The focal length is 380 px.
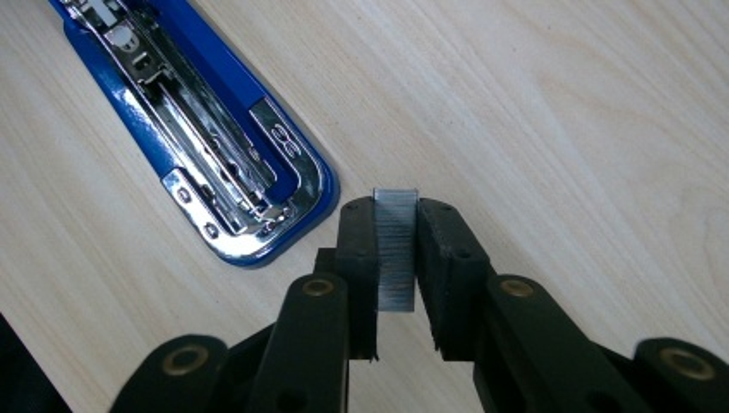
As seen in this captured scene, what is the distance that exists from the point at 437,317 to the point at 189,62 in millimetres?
126

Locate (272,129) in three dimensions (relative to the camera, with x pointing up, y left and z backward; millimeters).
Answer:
(29, 35, -143)

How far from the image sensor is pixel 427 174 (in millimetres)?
157

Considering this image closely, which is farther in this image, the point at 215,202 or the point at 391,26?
the point at 391,26

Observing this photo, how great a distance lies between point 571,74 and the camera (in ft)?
0.515

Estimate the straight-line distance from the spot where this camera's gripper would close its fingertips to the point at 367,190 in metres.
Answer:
0.047

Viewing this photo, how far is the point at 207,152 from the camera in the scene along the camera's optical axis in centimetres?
13.5

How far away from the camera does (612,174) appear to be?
0.154 metres

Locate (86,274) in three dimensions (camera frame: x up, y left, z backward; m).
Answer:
(-0.030, 0.120, -0.160)

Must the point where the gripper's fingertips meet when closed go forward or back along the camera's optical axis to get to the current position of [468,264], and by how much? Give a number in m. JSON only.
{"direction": "back", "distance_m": 0.040}

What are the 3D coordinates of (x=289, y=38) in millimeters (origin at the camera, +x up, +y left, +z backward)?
(73, 32, -162)

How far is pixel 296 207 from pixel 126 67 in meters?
0.077

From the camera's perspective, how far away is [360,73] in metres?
0.160

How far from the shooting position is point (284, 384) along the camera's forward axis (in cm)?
4.9

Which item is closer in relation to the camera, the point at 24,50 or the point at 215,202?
the point at 215,202

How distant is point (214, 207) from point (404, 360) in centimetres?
9.7

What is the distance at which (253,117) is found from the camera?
14.4 cm

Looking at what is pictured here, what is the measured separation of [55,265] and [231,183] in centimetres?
9.6

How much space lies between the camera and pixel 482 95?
6.21 inches

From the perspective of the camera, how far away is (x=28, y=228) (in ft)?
0.532

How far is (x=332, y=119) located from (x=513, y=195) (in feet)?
0.269

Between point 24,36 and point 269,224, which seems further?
point 24,36

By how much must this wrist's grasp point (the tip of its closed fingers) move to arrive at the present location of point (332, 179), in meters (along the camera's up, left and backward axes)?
(0.017, 0.021, -0.037)

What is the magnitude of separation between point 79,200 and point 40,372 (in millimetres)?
89

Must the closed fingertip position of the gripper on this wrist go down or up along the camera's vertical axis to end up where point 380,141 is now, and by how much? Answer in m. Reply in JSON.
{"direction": "up", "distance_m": 0.034}
